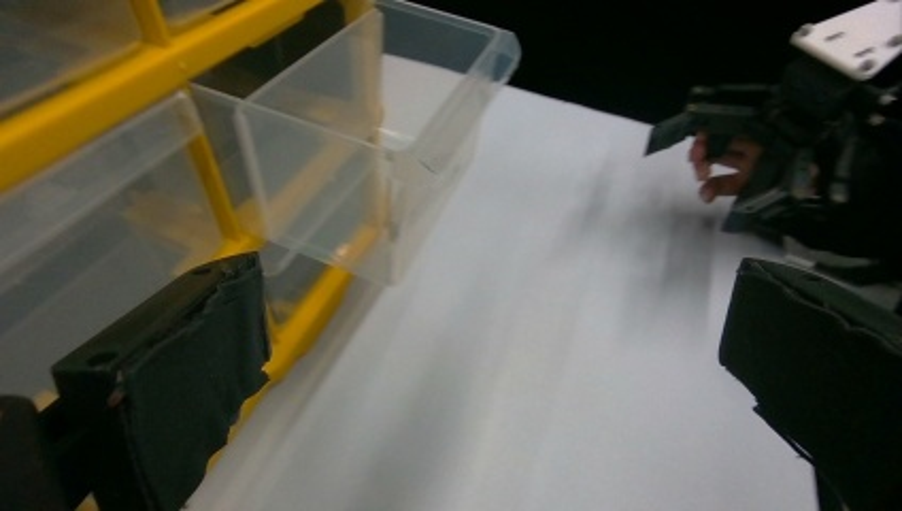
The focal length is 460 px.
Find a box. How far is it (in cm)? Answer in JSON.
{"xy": [352, 209], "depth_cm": 18.8}
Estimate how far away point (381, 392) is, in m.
0.308
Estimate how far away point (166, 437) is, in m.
0.062
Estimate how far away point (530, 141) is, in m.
0.516
